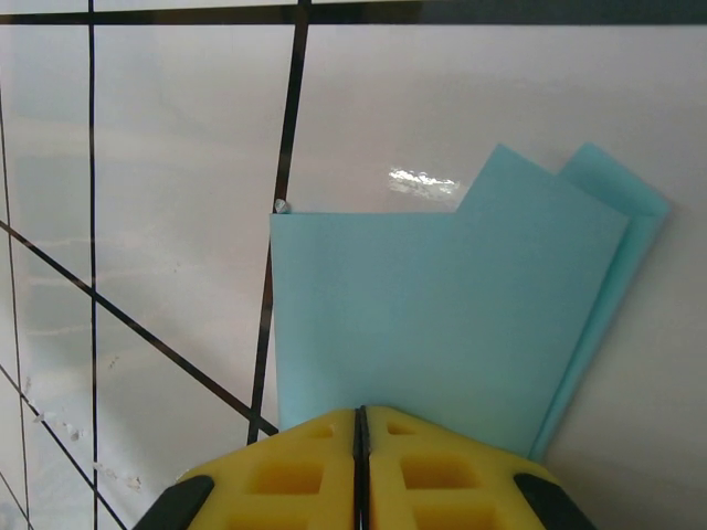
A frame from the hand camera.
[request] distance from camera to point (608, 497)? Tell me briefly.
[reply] The camera sees point (608, 497) at a depth of 6.7 centimetres.
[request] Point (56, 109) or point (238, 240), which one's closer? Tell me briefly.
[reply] Between point (238, 240) and point (56, 109), the lens is nearest to point (238, 240).
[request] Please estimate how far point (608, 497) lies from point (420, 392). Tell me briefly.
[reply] The Euclidean distance from point (608, 497) to point (420, 392) measures 3.4 centimetres.
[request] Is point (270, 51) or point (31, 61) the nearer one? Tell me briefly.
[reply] Of point (270, 51) and point (31, 61), nearest the camera position is point (270, 51).
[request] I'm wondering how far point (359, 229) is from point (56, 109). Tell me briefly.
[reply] The vector from point (56, 109) to point (359, 229) has a length of 15.5 centimetres.
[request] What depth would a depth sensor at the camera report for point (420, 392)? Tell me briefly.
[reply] Point (420, 392) lies at roughly 8.5 centimetres from the camera.
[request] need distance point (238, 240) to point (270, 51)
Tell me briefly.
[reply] The distance separating point (238, 240) and point (270, 51) is roughly 4.6 centimetres.
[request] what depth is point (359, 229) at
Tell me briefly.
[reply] The distance from the camera to point (359, 229) is 8.9 centimetres.
